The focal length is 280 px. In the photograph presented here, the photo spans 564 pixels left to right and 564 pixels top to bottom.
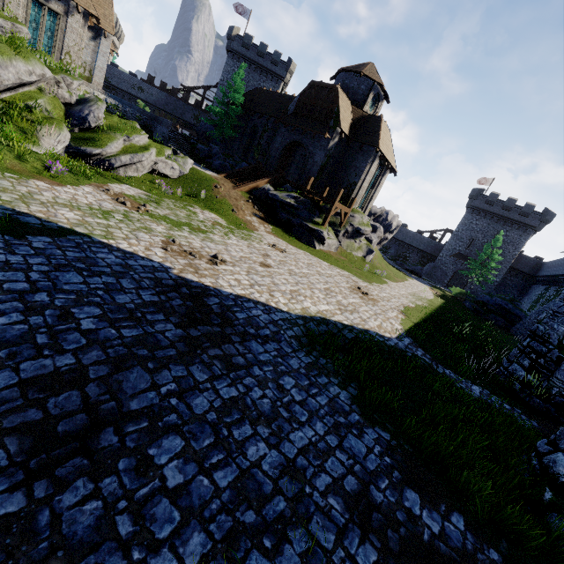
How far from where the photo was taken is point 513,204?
44719mm

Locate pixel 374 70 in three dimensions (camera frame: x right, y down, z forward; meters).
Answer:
(9.15, -20.98, 28.03)

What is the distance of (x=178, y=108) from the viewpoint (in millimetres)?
49688

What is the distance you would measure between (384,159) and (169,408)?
98.0 ft

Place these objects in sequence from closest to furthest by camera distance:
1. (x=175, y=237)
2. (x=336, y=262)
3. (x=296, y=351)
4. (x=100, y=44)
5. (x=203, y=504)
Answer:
(x=203, y=504) → (x=296, y=351) → (x=175, y=237) → (x=336, y=262) → (x=100, y=44)

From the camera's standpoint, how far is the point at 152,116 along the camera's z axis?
1196 inches

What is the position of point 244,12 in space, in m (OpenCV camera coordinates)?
(-6.06, -43.56, 45.62)

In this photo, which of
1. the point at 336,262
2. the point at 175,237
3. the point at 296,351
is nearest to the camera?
the point at 296,351

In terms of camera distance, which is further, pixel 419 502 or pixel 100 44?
pixel 100 44

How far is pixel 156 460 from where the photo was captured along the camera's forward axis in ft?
11.1

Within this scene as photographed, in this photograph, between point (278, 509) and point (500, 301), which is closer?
point (278, 509)

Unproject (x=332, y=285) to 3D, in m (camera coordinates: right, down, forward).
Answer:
(2.49, 0.15, 13.87)

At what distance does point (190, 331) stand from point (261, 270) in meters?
5.73

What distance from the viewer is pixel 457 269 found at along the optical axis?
49781mm

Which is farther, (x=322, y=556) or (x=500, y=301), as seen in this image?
(x=500, y=301)

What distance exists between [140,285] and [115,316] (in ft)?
4.26

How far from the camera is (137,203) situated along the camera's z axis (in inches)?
487

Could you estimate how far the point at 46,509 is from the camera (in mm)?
2633

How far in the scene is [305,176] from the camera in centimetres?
2673

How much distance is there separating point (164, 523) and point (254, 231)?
16434 millimetres

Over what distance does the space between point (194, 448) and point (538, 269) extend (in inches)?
2344

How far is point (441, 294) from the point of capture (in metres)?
35.1

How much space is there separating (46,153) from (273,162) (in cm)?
2003
